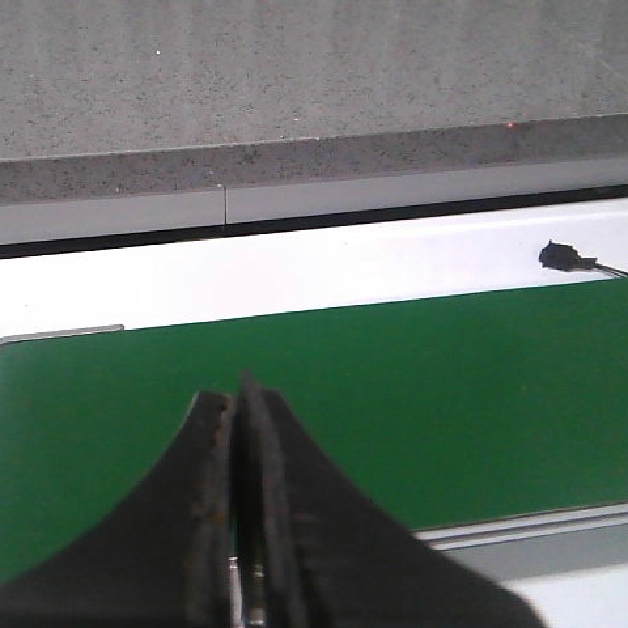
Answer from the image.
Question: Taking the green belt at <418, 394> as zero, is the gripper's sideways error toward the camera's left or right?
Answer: left

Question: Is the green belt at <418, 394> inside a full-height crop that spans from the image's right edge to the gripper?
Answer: yes

